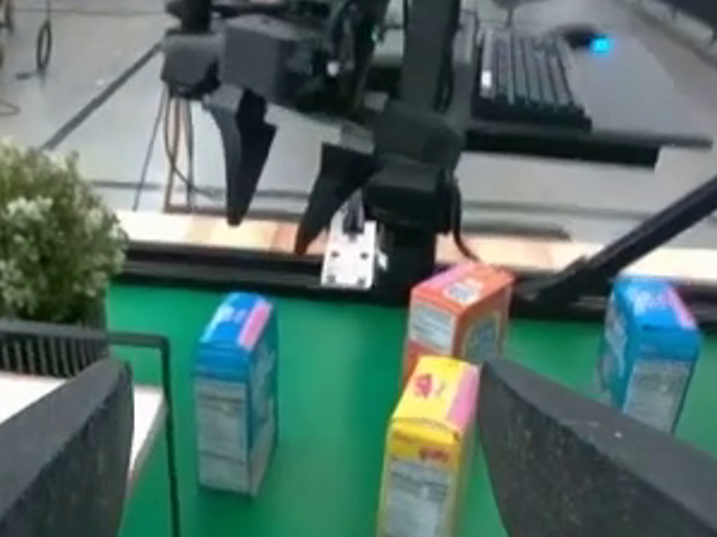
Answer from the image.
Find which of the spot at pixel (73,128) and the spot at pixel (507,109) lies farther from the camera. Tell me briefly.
The spot at pixel (73,128), it's more distant.
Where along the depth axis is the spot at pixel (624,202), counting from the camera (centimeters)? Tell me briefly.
Estimated at 317.4 centimetres.
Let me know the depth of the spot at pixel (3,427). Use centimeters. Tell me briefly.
The depth is 7.8 centimetres.
